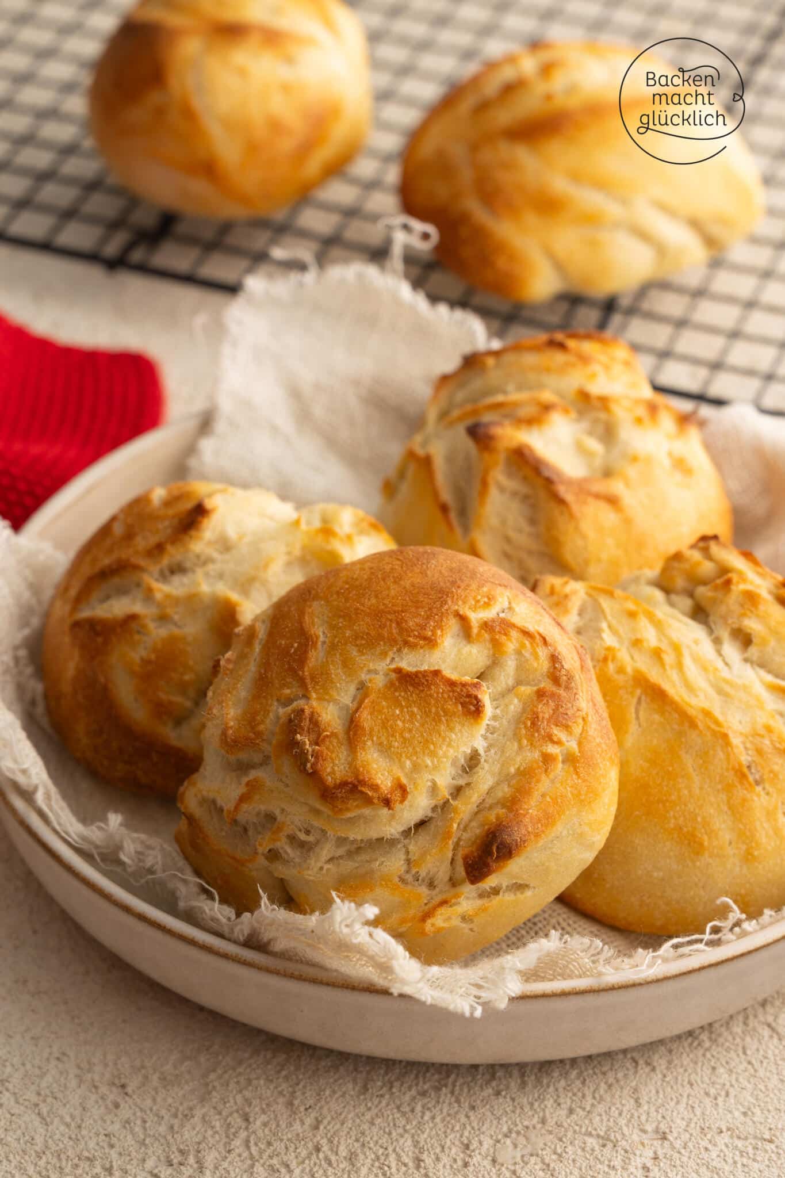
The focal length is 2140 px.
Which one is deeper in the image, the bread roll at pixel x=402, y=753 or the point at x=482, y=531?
The more distant is the point at x=482, y=531.
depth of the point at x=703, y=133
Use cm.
Around 65 cm.
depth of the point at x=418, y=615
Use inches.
It's about 18 in away.
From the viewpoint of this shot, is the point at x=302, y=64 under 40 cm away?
Nope.
